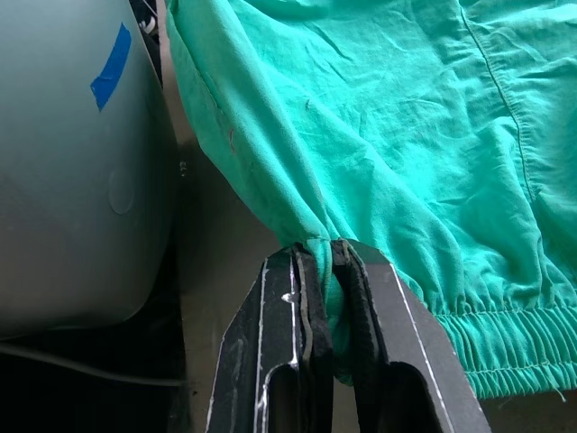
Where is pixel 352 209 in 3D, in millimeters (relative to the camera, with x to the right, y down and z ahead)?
(22, -2, 122)

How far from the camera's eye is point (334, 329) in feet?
0.255

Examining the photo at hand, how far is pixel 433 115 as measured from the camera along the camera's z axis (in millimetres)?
158

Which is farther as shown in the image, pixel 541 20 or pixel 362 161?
pixel 541 20

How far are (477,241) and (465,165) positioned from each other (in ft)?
0.122

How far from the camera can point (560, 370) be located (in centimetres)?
9.6

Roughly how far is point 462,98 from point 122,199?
0.564 ft

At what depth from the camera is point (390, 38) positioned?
19.3cm

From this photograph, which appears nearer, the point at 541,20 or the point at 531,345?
the point at 531,345

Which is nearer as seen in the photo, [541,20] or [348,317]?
[348,317]

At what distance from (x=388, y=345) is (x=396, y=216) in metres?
0.065

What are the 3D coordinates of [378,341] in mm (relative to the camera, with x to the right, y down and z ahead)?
(16, 22, 62)

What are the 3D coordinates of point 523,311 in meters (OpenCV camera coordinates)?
(0.070, 0.028, 0.104)

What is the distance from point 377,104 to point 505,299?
98 mm

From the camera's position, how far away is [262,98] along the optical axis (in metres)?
0.106

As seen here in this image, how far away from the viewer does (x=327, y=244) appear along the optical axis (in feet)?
0.282

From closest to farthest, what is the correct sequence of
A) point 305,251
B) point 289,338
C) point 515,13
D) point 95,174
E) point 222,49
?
1. point 289,338
2. point 305,251
3. point 222,49
4. point 95,174
5. point 515,13

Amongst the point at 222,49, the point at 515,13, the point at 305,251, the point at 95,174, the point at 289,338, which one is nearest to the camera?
the point at 289,338

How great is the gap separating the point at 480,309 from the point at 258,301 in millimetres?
73

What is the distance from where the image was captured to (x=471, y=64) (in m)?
0.178

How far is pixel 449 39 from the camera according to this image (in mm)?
189

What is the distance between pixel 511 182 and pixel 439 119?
44 millimetres

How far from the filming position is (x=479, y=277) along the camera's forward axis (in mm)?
110
